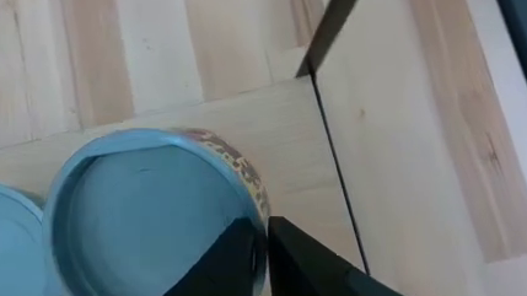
need to line the fingers up with the can at [154, 187], which way, left or right? -> Left.
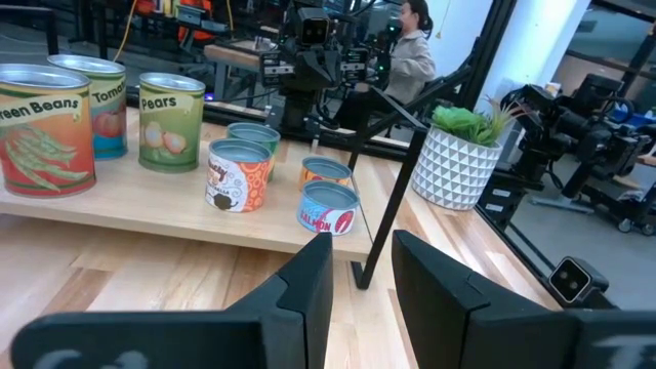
need to line the fingers up with the tomato can at [104, 71], which way, left or right? -> Left.
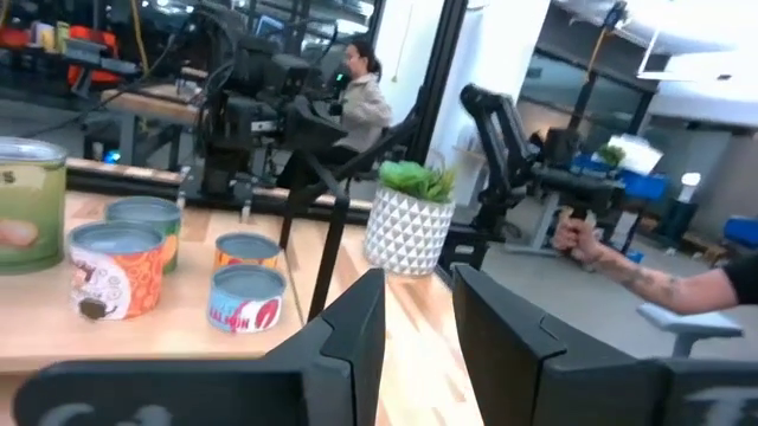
need to line the fingers up with the yellow label at [19, 176], which way, left or right? -> Left.
